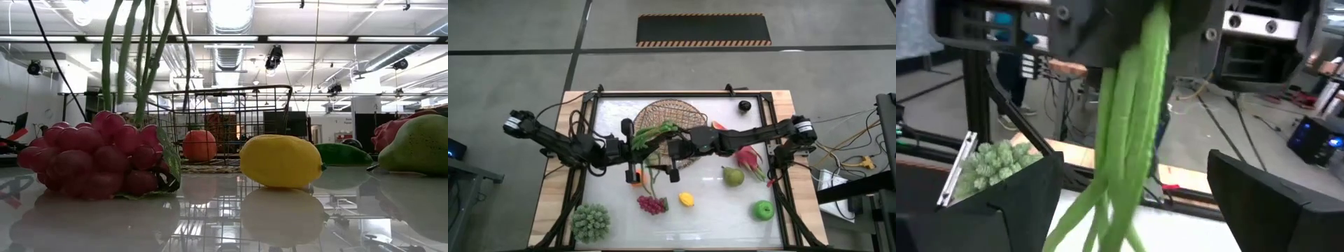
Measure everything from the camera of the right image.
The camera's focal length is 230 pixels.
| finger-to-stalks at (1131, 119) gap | 3.4 centimetres |
